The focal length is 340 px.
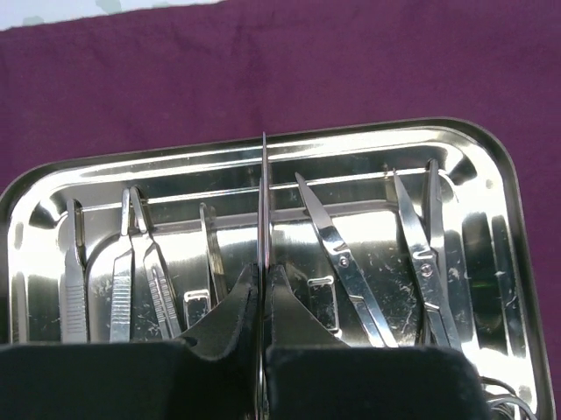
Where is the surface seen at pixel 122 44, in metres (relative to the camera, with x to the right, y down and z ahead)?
(-0.085, -0.088, 0.176)

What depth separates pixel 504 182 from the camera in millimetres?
154

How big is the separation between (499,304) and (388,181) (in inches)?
2.97

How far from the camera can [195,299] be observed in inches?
6.38

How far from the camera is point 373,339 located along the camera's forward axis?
154 mm

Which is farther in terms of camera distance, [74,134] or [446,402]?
[74,134]

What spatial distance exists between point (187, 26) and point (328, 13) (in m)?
0.07

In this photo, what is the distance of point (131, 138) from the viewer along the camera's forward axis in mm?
172

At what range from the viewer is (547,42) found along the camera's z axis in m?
0.17

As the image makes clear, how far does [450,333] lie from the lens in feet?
0.49

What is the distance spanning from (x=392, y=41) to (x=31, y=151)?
7.55 inches

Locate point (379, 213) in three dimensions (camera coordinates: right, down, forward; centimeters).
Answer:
(4.4, 0.0, 16.2)

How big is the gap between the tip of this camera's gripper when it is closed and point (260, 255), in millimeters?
7

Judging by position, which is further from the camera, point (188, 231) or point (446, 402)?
point (188, 231)

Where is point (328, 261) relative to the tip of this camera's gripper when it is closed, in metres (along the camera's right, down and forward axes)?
(0.028, -0.002, 0.013)

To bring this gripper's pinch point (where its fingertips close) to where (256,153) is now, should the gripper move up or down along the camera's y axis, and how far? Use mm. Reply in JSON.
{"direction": "up", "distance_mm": 53}

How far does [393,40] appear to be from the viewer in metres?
0.17

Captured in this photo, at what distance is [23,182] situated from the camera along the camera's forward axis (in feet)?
0.54

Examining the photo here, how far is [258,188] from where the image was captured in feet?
0.55

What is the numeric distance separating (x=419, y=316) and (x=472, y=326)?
0.077 ft

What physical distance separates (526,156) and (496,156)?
0.02 m

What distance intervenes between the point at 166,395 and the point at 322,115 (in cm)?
15.5

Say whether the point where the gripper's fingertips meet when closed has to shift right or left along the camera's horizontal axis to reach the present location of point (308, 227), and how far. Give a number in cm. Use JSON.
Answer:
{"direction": "right", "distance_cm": 1.9}

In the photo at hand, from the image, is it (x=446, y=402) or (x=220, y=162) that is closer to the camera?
(x=446, y=402)

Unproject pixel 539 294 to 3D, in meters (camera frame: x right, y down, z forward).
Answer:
(0.118, 0.038, 0.157)
